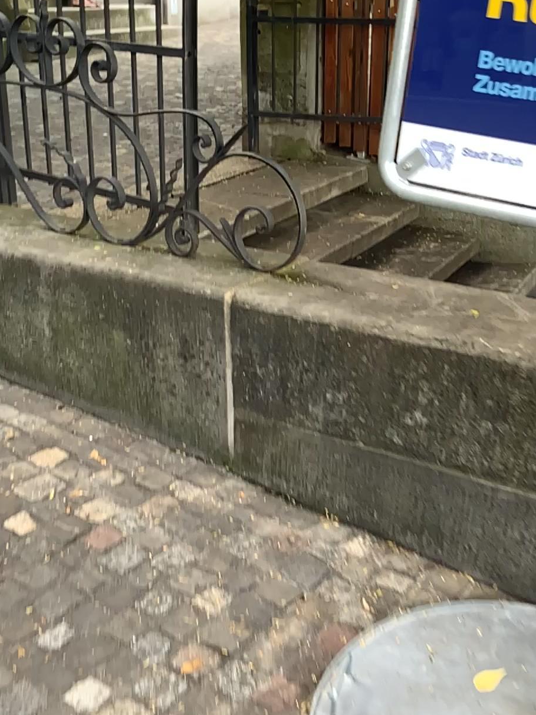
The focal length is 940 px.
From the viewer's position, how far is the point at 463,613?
85.5 inches

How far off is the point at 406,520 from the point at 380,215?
268 cm

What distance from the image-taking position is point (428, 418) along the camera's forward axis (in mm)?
2307

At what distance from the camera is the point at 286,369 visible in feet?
8.26

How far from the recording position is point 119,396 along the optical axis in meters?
2.92

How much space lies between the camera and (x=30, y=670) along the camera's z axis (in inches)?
77.2

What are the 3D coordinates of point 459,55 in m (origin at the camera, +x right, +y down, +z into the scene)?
(0.30, -0.47, 1.47)

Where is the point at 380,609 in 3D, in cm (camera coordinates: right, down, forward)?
(27, 60, 222)

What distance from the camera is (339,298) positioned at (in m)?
2.51

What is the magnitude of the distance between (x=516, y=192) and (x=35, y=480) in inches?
65.6

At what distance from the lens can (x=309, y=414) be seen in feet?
8.25

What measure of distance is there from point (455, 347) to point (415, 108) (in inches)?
31.6

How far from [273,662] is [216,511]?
0.61 meters

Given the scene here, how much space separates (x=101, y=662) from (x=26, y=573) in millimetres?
371

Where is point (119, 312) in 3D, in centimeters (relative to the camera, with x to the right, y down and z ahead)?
(-44, -13, 280)

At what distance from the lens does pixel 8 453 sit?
2757 millimetres

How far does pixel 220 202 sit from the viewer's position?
453cm
